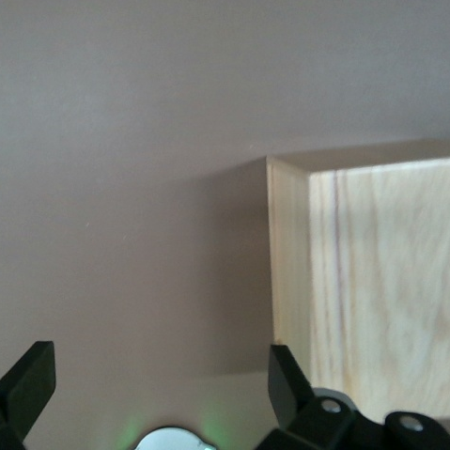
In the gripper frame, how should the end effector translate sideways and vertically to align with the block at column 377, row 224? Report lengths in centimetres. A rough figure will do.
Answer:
Move 22 cm to the right and 5 cm up.
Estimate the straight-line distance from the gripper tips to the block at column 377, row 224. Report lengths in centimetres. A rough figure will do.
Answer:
It's 33 cm.
